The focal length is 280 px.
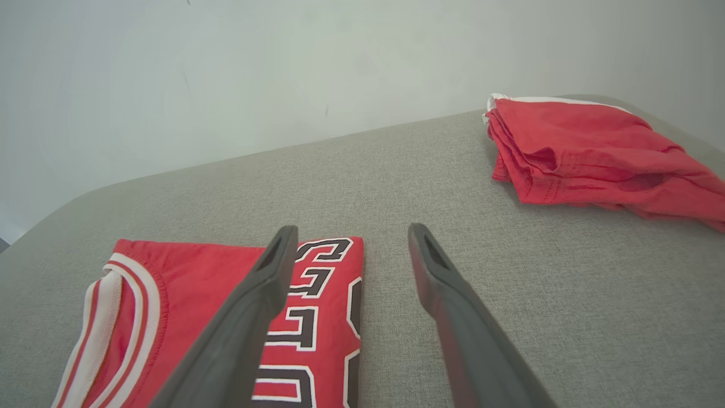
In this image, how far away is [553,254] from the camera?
0.198 meters

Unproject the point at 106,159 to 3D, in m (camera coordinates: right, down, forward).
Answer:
(-0.642, -0.162, 0.672)

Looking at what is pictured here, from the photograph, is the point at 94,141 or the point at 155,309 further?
the point at 94,141

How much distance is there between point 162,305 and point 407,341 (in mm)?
179

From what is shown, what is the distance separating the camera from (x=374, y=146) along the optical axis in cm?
38.6

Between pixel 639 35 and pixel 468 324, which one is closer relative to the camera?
pixel 468 324

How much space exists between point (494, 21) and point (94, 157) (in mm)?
942

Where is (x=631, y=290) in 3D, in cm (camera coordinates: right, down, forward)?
(17.1, 4.2, 17.0)

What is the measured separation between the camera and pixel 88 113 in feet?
1.968

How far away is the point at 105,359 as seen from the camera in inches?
7.47

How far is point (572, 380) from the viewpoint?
148 millimetres

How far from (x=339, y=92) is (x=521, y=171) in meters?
0.439

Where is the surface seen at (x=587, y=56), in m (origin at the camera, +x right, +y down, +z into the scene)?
(0.415, -0.310, 0.493)

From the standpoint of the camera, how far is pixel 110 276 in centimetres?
21.1

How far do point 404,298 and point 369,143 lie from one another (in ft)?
0.861

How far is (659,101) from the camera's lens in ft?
1.733

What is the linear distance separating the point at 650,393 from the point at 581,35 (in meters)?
0.593

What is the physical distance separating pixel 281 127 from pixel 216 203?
32.6 centimetres

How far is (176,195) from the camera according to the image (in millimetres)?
394

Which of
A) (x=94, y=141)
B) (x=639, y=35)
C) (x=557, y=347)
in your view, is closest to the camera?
(x=557, y=347)

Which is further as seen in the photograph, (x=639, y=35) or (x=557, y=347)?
(x=639, y=35)

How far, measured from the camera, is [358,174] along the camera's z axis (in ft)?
1.069

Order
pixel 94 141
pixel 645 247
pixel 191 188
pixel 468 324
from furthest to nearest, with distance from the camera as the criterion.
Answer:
1. pixel 94 141
2. pixel 191 188
3. pixel 645 247
4. pixel 468 324
